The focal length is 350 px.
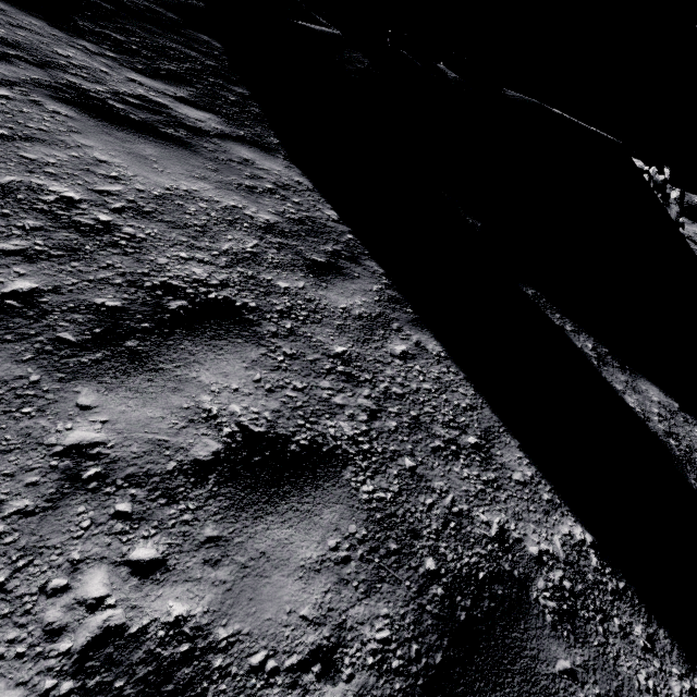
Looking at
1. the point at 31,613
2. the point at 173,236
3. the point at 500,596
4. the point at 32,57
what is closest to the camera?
the point at 31,613

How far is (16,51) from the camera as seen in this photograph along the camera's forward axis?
3893 mm

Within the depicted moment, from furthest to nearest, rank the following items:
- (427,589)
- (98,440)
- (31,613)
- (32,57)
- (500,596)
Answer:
1. (32,57)
2. (500,596)
3. (427,589)
4. (98,440)
5. (31,613)

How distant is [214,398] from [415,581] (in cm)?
128

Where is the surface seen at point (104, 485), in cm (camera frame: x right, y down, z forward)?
(-93, 52, 132)

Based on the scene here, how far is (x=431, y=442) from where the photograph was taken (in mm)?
2201

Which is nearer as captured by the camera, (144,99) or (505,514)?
(505,514)

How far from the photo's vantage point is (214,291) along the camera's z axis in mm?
2350

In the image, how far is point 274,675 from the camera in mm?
1145

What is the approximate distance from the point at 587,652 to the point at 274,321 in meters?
2.43

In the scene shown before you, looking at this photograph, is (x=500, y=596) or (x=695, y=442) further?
(x=695, y=442)

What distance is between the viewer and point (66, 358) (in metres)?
1.60

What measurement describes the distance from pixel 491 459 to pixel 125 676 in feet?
6.85

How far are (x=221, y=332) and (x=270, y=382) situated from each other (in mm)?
451

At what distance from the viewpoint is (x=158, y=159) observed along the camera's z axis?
3379 millimetres

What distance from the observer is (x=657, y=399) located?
4457 millimetres

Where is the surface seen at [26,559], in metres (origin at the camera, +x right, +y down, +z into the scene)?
(-1.01, 0.66, 1.10)

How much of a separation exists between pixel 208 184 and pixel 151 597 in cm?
341

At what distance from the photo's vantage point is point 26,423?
1.36 metres

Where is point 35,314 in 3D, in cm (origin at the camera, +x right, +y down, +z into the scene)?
(-152, -17, 169)

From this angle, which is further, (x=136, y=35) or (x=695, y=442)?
(x=136, y=35)

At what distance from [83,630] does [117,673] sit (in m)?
0.16

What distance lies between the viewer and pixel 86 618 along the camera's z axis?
106 cm
